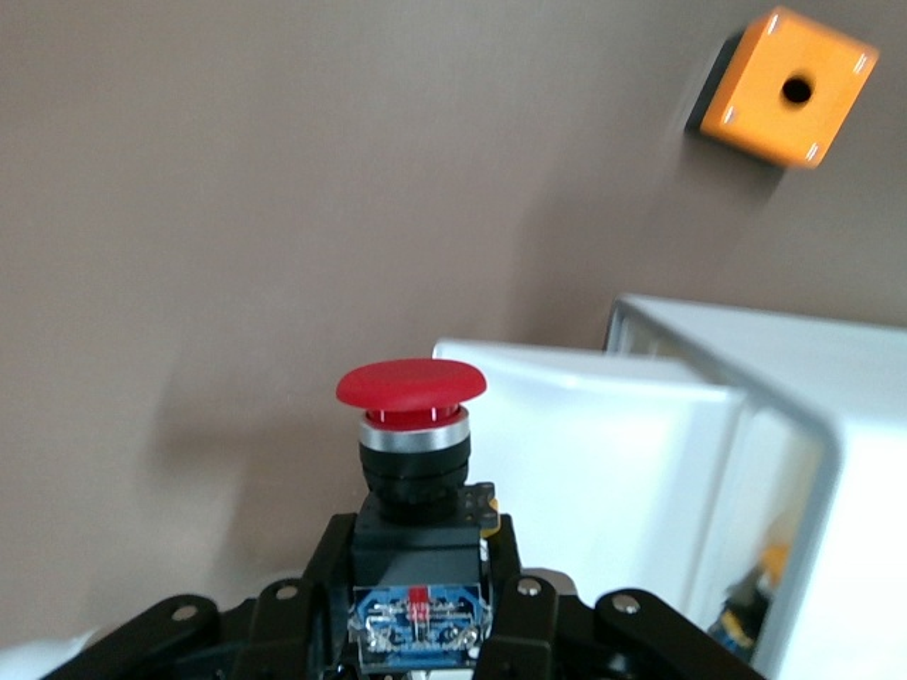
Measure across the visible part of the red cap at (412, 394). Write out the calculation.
Actual size ≈ 3.8 cm
Edge pixels: (336, 394), (479, 394)
Size in the image = 479 − 336 = 143 px
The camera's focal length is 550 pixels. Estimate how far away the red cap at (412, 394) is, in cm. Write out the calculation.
Depth = focal length × actual size / size in the image = 550 × 3.8 / 143 = 14.6 cm
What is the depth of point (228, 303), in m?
0.469
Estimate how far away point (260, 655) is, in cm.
8.9
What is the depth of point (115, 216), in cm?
44.7
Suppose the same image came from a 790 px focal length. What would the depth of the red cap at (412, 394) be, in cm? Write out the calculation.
Depth = focal length × actual size / size in the image = 790 × 3.8 / 143 = 21.0 cm
